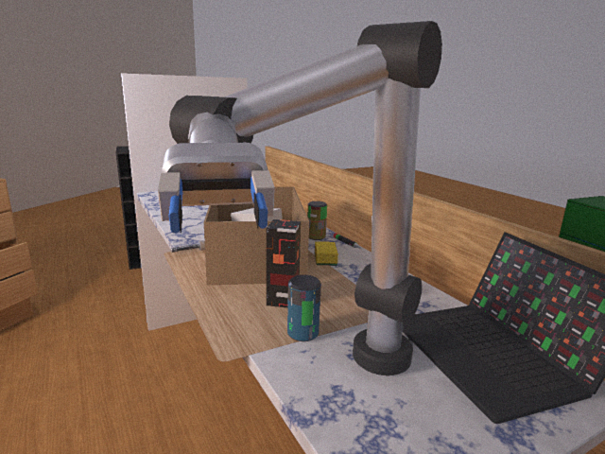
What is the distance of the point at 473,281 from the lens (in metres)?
1.124

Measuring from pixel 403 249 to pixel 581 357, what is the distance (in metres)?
0.384

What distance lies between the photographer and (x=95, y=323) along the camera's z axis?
7.239ft

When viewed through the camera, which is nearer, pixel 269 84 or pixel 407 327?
pixel 269 84

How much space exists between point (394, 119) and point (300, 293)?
37.6 cm

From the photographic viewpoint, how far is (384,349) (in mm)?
752

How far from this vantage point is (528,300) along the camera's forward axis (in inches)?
33.37

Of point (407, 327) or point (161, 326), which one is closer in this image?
point (407, 327)

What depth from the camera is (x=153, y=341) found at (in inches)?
81.45

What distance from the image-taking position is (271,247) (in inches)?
36.31

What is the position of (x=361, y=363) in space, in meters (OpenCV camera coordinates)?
(0.108, 0.251, 0.760)

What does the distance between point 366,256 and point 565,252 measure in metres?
0.533

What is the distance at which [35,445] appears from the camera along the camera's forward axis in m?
1.466

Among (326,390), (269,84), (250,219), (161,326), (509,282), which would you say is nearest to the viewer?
(269,84)

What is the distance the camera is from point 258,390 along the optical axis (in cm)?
176.3

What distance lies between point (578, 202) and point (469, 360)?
4.804 ft

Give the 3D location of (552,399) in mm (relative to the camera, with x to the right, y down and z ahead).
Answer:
(413, 285, 684)
